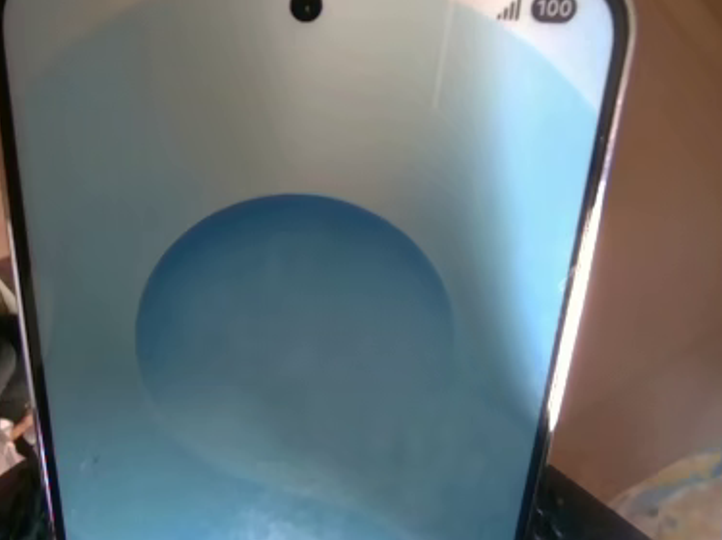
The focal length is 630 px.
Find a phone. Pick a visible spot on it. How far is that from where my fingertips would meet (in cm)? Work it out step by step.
Where the fingertips would meet: pixel (282, 493), depth ≈ 9.5 cm
Phone: pixel (307, 122), depth ≈ 7.4 cm
Forward = object depth − fingertip depth = 7.4 − 9.5 = -2.1 cm
Right of the fingertips ≈ 0.3 cm
Down from the fingertips ≈ -5.1 cm
Distance = √(forward² + right² + down²) = √((-2.1)² + 0.3² + (-5.1)²) = 5.5 cm
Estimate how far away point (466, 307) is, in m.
0.081
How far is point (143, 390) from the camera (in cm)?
8.7
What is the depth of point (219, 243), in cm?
7.9
